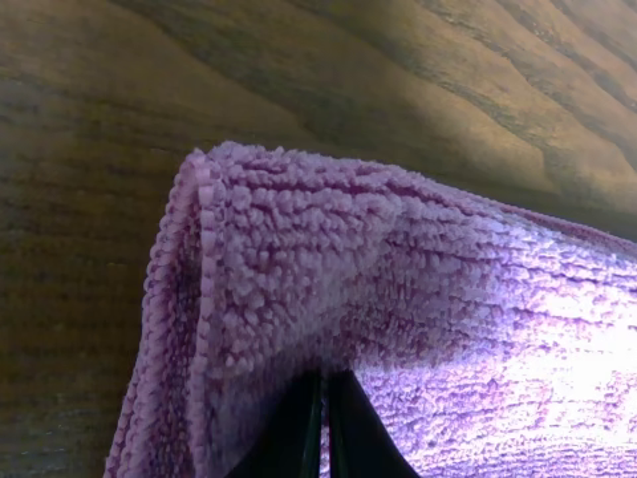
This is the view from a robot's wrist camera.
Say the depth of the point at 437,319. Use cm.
about 9.8 centimeters

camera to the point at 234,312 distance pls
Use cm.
about 7.3 centimeters

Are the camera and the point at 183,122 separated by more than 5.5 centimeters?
yes

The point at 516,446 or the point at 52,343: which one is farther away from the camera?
the point at 516,446

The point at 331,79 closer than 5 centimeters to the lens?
no

